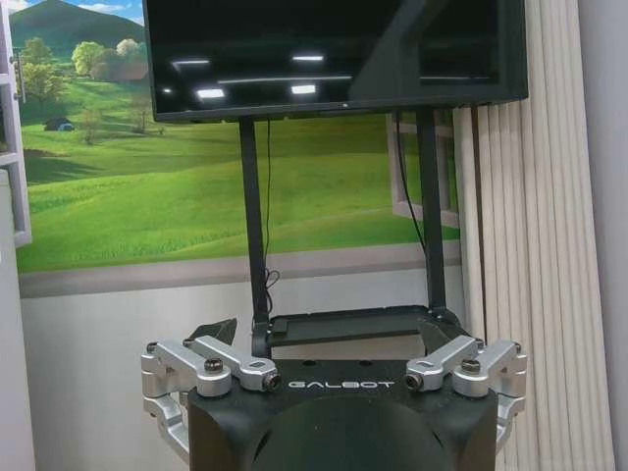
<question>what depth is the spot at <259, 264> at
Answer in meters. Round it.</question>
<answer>Around 1.10 m.</answer>
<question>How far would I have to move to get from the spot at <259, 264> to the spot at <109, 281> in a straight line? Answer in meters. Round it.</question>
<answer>Roughly 0.53 m.</answer>
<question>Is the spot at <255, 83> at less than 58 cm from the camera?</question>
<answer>No.</answer>
